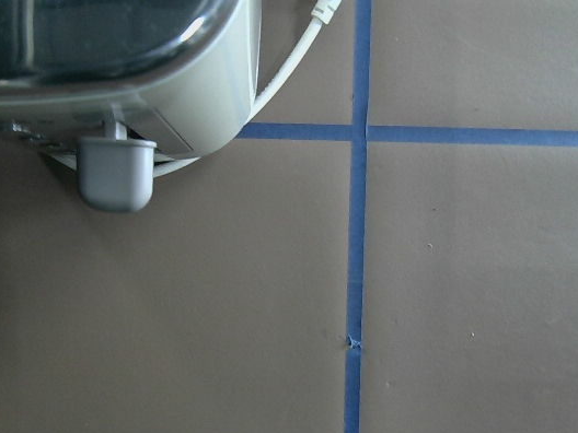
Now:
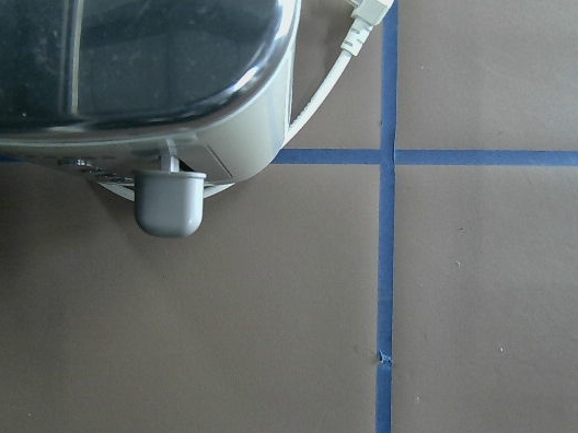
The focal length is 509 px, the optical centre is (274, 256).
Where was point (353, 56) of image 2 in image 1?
[324, 24]
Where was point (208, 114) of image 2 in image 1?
[152, 69]
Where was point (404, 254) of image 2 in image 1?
[375, 235]
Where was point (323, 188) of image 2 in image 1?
[292, 165]
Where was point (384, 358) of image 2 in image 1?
[354, 342]
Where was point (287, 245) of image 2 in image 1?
[253, 225]
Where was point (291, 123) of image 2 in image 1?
[258, 94]
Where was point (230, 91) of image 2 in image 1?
[175, 43]
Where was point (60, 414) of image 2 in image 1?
[12, 403]
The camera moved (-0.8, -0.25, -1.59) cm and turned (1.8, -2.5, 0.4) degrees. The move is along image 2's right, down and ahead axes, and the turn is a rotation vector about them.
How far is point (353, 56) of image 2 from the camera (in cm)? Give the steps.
Same point in image 1: (324, 24)
Lens distortion: small
Corrected for the turn = (324, 24) rotated by (-1.8, 2.5, -0.4) degrees = (344, 42)
Shift in y = 42 - 56 = -14 px
Pixels from centre = 42 - 256 = -214 px
Depth = (focal length · move down - pixels from centre · move ahead) / shift = (509 · (-0.25) - (-214) · (-1.59)) / (-14) = (-127.25 - 340.26) / (-14) = -467.51 / (-14) = 33.4 cm
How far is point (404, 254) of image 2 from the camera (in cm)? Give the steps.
Same point in image 1: (375, 235)
Lens distortion: small
Corrected for the turn = (375, 235) rotated by (-1.8, 2.5, -0.4) degrees = (398, 250)
Shift in x = 398 - 404 = -6 px, too small to triangulate
Depth by eye ≈ 33.6 cm
